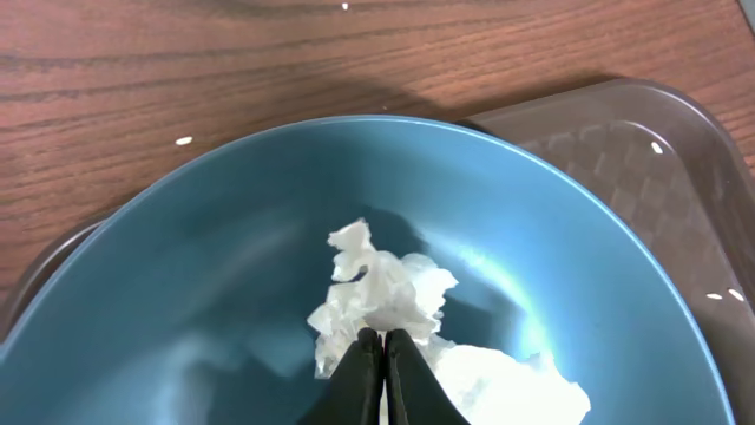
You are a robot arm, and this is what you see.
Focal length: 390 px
The distance from the fingertips to the white tissue at (x=501, y=390) is 0.05 meters.
Relative to my fingers, the blue bowl at (x=161, y=338) is on my left.
